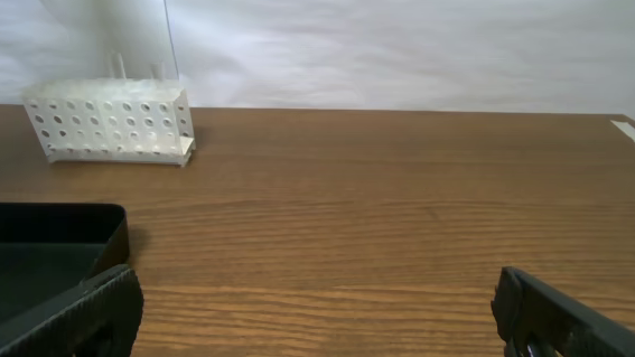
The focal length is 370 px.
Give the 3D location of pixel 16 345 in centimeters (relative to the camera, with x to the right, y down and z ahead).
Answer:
(-5.0, 2.8, 6.1)

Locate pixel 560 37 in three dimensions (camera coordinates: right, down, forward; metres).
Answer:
(0.382, -0.222, 0.567)

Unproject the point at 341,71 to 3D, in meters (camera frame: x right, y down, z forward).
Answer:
(0.038, -0.175, 0.593)

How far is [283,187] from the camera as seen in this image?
43.5cm

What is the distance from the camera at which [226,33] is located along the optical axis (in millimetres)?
556

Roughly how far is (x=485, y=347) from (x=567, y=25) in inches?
20.88

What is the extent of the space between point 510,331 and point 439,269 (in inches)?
10.25

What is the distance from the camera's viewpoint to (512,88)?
2.019 ft

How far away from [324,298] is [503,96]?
19.99 inches

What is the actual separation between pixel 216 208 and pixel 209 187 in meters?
0.04

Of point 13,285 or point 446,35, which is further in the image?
point 446,35

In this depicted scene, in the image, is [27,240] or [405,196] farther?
[405,196]

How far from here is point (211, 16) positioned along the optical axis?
0.54 meters

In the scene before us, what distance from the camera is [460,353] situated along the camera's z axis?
0.27m

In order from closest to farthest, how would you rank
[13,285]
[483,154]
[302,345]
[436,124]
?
[302,345]
[13,285]
[483,154]
[436,124]

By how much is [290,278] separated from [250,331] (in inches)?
2.35

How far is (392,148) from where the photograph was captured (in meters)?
0.52

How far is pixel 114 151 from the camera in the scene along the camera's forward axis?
0.46 m

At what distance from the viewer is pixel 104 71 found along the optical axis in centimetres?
58.5

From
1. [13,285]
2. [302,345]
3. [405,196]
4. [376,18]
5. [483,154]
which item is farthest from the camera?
[376,18]

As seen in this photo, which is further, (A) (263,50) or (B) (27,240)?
(A) (263,50)

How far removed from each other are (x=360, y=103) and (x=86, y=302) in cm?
58.2

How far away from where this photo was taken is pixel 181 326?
10.93 inches
